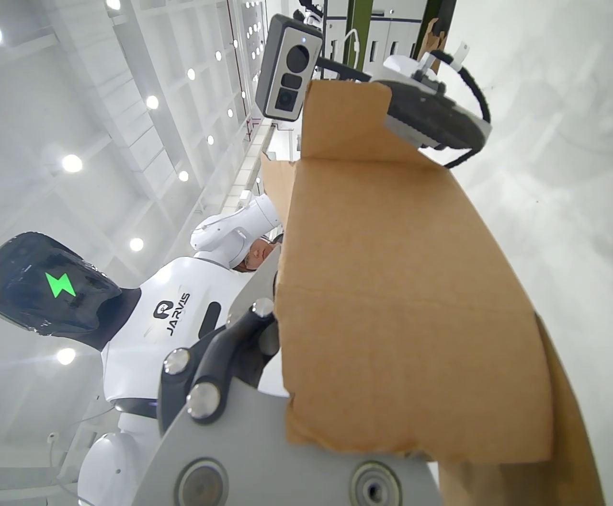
### At what distance from the camera does pixel 368,231 appear?
Options: 0.16 m | 0.03 m | 0.07 m | 0.34 m
0.07 m

### At what distance from the camera does pixel 106,427 appear?
Options: 1.25 m | 2.06 m | 3.40 m
3.40 m

### At what distance from the camera does pixel 222,281 appear?
Options: 0.44 m | 0.21 m
0.44 m

### At what distance from the camera does pixel 162,300 appear?
Options: 0.38 m | 0.57 m
0.38 m

### At what distance from the camera does pixel 421,139 appear?
Options: 0.15 m | 0.32 m | 0.68 m
0.15 m

